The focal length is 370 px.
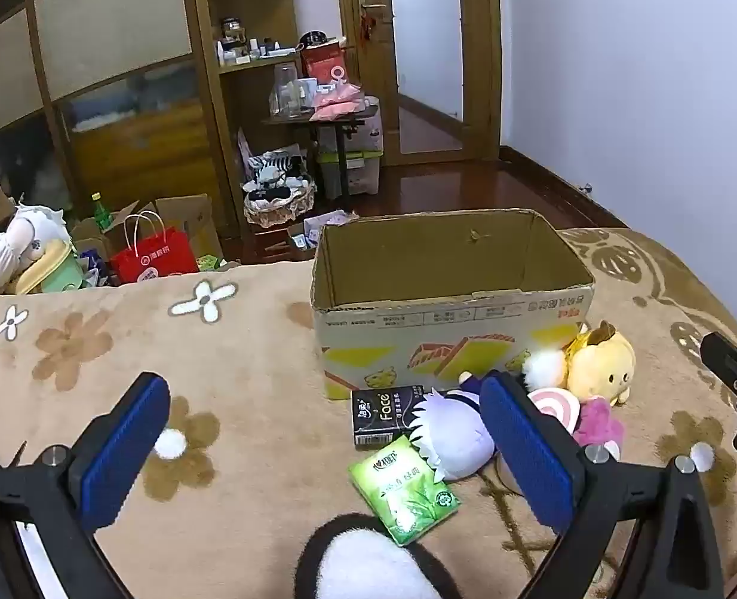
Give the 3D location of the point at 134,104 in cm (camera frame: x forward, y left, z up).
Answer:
(106.8, 89.3, 75.0)

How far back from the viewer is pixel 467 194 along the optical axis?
1.75 m

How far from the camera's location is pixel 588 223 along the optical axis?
148.2cm

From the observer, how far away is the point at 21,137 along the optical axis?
922 mm

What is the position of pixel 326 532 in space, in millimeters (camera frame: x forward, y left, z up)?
(239, 26, -178)

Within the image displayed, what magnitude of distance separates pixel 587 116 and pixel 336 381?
1.68 metres

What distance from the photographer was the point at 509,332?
0.29 m

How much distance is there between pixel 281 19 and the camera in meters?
1.13

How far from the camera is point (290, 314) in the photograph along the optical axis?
0.43m

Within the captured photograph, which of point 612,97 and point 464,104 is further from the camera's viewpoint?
point 464,104

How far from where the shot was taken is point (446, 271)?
0.42m

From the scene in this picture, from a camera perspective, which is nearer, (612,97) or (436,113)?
(612,97)

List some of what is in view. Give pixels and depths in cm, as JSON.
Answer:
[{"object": "brown flowered blanket", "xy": [223, 477], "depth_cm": 27.2}]

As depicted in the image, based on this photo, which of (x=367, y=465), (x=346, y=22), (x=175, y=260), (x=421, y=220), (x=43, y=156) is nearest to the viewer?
(x=367, y=465)

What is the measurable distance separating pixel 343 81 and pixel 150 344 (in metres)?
1.54

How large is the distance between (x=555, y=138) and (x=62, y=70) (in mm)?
2249

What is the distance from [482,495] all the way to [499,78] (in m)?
2.20

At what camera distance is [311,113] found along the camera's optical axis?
1.08 m
